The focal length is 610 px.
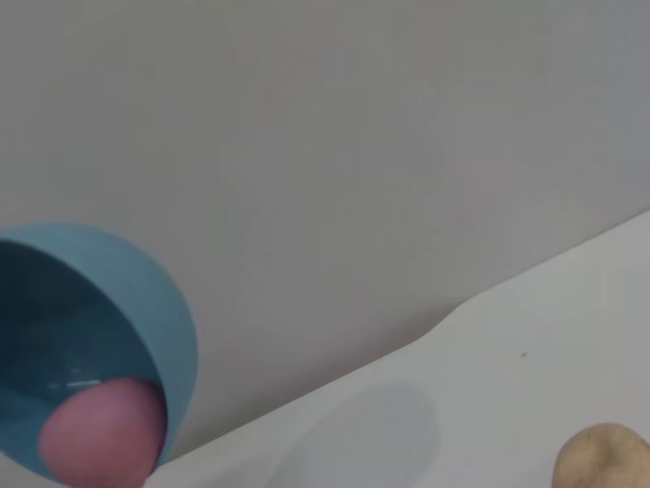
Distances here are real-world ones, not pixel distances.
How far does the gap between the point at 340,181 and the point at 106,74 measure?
0.600 ft

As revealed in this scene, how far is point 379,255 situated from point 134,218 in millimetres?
200

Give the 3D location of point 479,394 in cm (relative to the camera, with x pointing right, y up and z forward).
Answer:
(9.5, -9.6, 39.6)

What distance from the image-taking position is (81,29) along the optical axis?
16.70 inches

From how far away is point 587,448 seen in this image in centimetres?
26.0

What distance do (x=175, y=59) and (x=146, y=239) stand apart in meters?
0.156

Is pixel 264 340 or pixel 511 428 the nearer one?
pixel 511 428

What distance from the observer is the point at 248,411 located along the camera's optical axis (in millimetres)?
592

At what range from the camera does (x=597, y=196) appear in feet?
1.449

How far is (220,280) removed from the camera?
0.519 metres

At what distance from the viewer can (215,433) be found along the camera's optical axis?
615 millimetres

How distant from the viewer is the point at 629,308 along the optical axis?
0.376m

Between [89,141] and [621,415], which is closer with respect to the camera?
[621,415]

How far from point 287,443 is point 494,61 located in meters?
0.324

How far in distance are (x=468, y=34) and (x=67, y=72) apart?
0.280 metres

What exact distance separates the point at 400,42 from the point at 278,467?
0.321 meters

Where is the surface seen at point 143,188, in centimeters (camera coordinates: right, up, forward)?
(-14.8, 4.5, 48.5)

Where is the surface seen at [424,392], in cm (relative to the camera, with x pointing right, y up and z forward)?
(6.5, -10.4, 43.4)

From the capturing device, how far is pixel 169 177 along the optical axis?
47.6cm

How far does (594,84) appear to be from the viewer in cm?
40.8
